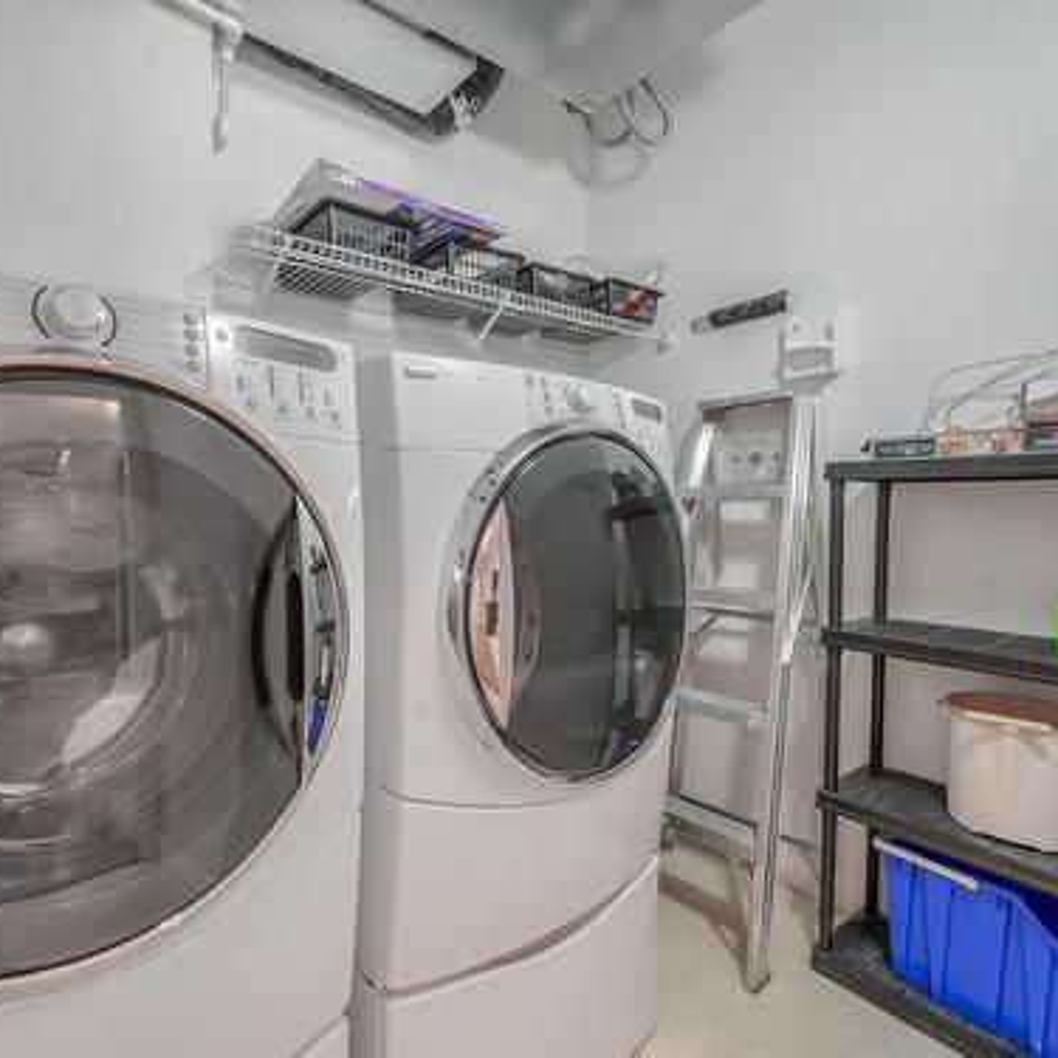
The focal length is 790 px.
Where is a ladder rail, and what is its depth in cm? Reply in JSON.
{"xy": [780, 658], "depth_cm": 165.6}
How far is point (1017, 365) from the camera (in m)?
1.574
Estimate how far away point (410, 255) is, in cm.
176.6
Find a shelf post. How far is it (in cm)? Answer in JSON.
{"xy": [830, 729], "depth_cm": 163.7}
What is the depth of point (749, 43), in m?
2.004
